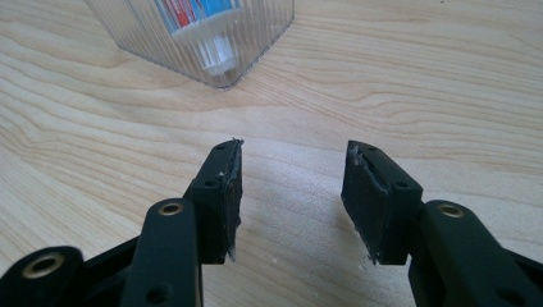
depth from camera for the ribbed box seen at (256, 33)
Roughly 15.4 centimeters from the viewpoint.
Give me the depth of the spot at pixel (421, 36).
The camera is 16.5 centimeters from the spot at pixel (421, 36).
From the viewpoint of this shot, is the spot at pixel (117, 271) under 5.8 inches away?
Yes
